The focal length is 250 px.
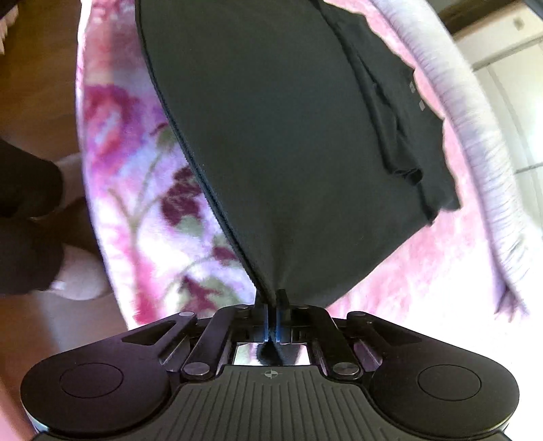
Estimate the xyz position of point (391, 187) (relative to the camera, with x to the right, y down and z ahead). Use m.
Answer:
(0.143, -0.060, 0.269)

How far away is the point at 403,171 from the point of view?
0.282 m

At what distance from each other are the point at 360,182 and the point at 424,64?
2.353 ft

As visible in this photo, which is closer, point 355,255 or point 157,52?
point 157,52

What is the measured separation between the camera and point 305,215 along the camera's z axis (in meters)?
0.196

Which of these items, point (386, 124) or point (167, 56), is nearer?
point (167, 56)

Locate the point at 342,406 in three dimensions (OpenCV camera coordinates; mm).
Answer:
(16, 37, 46)

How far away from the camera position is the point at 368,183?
243 millimetres

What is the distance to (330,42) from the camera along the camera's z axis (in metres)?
0.283

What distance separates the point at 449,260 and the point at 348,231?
290mm

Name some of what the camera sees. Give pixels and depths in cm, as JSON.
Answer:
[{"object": "bed cover", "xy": [153, 204], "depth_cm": 15.8}]

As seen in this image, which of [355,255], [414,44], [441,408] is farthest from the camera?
[414,44]

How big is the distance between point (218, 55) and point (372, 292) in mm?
271

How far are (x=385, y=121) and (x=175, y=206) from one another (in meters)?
0.294

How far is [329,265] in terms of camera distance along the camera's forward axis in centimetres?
19.8

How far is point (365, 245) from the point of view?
0.235 m

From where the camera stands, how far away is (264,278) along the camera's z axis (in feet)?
0.546

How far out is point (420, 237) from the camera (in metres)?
0.317
